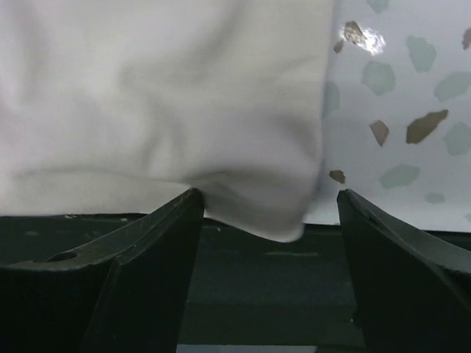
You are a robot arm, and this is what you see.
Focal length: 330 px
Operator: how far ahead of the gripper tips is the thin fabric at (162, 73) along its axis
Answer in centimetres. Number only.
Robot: 2.0
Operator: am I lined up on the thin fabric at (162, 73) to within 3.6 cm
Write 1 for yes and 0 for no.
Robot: 0
